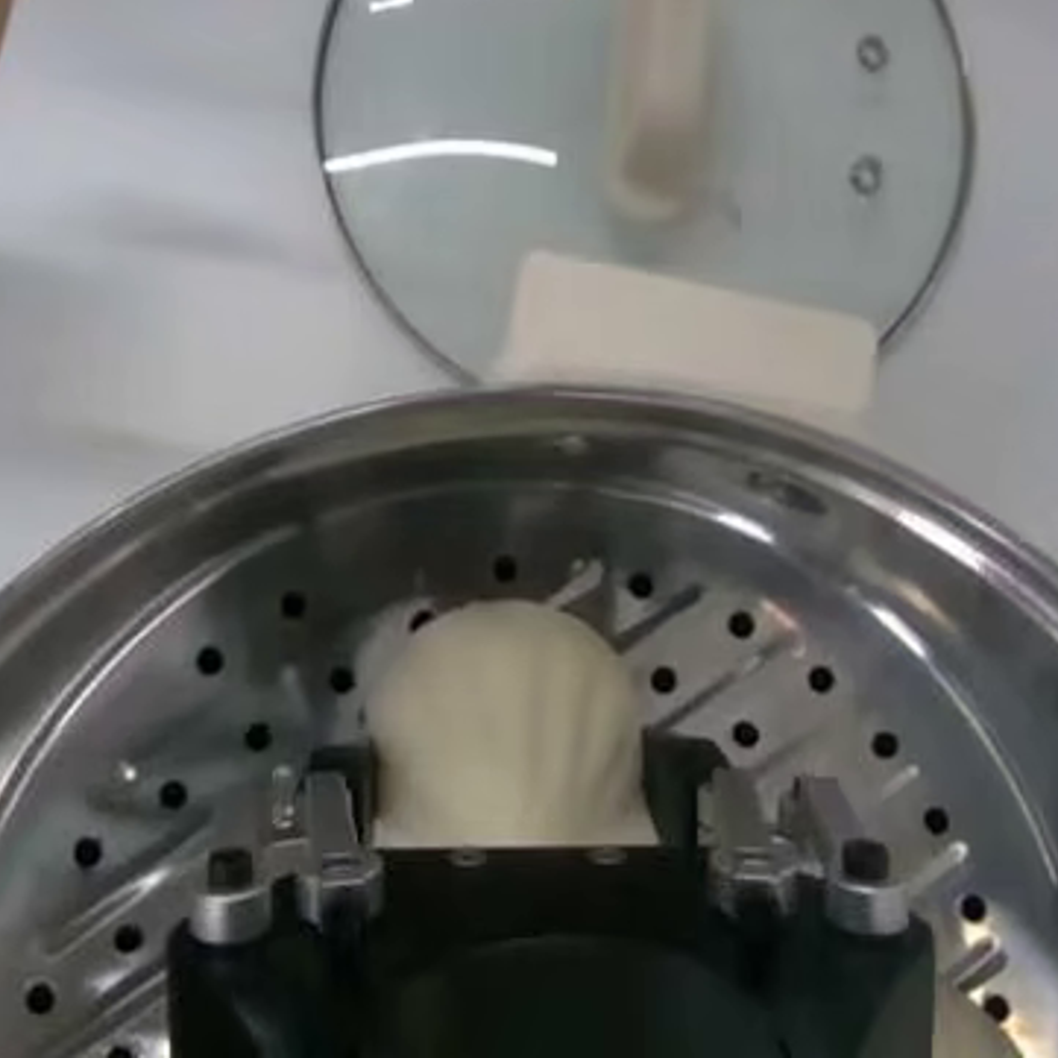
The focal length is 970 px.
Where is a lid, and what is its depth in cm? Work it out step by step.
Position in the image: (734, 77)
Opposite edges: (326, 178), (965, 178)
Size in pixels = 965 - 326 = 639 px
True size ≈ 27.1 cm
Depth = focal length * true size / size in pixels = 970 * 27.1 / 639 = 41.1 cm
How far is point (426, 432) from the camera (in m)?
0.180
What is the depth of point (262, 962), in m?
0.140
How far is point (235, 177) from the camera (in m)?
0.408
